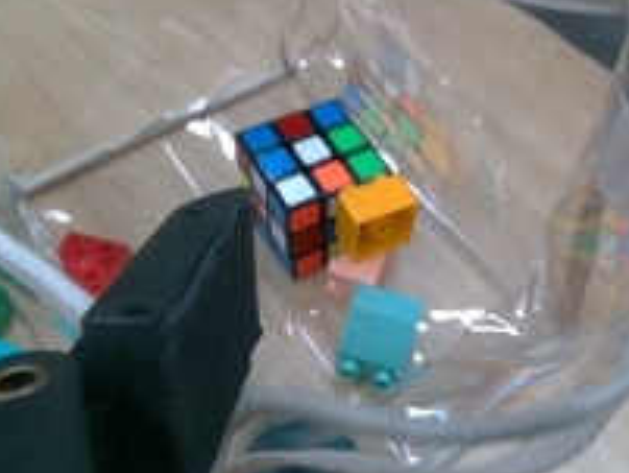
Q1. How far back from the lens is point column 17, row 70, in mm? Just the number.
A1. 434

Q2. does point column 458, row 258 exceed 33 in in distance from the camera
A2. No

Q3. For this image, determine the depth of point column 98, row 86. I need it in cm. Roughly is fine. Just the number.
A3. 43

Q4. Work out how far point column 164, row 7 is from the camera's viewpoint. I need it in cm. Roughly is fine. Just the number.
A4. 47

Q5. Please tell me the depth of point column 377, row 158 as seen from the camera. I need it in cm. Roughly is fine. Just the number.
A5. 32

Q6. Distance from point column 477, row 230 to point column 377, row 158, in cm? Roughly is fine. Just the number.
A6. 8

